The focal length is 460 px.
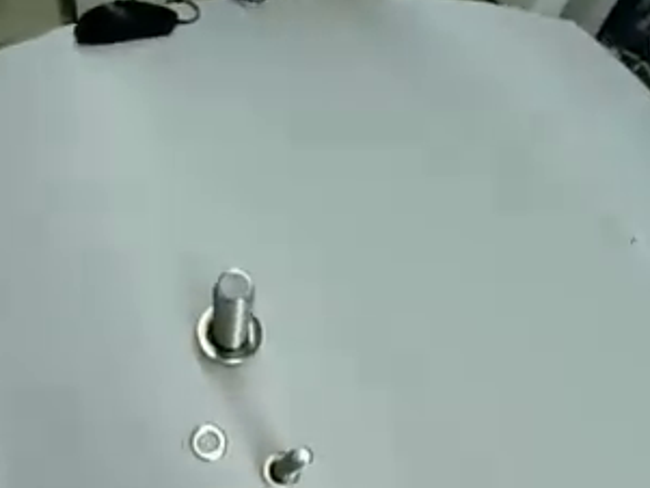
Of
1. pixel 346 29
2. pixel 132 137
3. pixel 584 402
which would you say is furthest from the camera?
pixel 346 29

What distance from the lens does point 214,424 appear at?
0.23 m

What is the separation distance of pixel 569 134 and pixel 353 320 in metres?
0.43

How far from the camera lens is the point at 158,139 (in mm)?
343

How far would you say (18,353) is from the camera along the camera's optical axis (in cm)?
21.8

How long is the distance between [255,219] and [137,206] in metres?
0.08

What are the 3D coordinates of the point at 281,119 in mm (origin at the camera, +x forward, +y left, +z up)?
(387, 35, 109)

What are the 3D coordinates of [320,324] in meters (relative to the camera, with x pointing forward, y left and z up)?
(0.278, 0.002, -0.049)

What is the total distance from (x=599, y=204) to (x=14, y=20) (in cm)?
288.2

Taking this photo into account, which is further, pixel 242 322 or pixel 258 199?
pixel 258 199

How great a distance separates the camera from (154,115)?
1.182ft

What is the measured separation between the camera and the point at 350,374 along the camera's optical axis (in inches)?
10.33

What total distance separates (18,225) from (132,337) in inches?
5.03

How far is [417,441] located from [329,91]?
1.060 feet

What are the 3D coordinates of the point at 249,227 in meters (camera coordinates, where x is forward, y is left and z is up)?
(0.308, 0.051, 0.011)

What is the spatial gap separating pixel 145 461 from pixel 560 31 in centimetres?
105.6

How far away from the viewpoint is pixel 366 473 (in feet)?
0.75

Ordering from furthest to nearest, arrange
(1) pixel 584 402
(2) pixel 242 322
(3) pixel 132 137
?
(3) pixel 132 137
(1) pixel 584 402
(2) pixel 242 322

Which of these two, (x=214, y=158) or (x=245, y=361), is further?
(x=214, y=158)

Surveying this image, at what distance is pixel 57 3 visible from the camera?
213.8cm

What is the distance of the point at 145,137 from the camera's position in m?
0.34

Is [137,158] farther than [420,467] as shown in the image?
Yes

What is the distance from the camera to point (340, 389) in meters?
0.26
